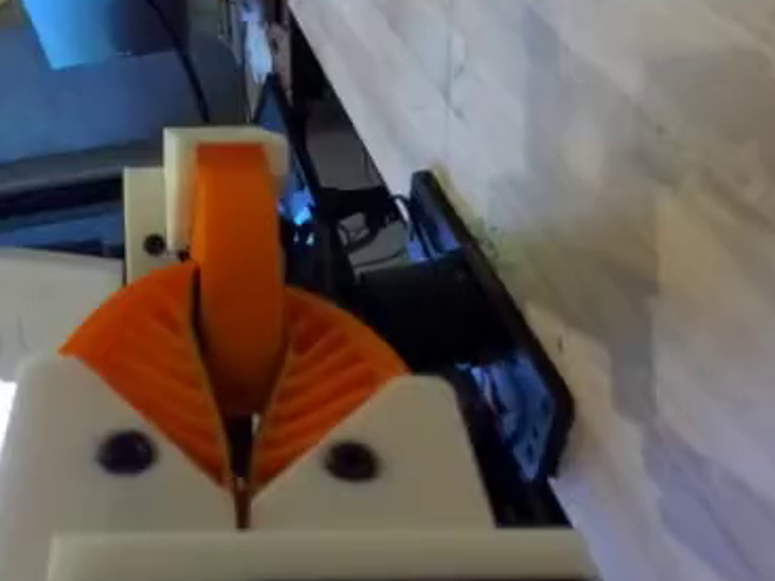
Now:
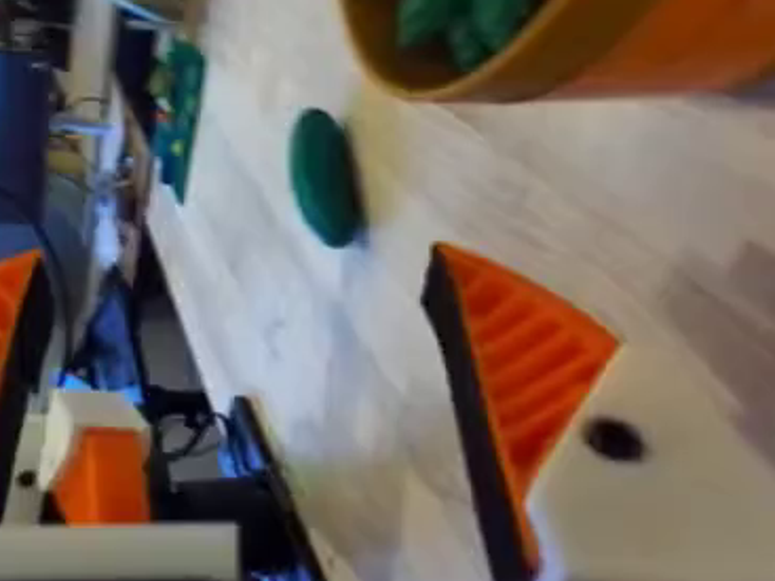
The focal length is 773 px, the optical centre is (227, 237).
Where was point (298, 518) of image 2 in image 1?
[510, 298]
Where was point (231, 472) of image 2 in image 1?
[420, 256]
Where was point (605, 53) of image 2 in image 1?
out of view
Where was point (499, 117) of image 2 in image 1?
out of view
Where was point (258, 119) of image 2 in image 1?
out of view
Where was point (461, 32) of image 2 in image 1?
out of view
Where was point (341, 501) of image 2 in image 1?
[560, 264]
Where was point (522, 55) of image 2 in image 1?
out of view
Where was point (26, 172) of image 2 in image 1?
out of view
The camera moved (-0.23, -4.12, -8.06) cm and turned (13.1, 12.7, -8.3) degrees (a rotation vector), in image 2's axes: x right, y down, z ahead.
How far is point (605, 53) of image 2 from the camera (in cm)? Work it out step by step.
Match in image 1: out of view, so can't triangulate
Estimated depth ≈ 16.7 cm
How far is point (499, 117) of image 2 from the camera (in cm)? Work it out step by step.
Match in image 1: out of view, so can't triangulate
Estimated depth ≈ 32.2 cm
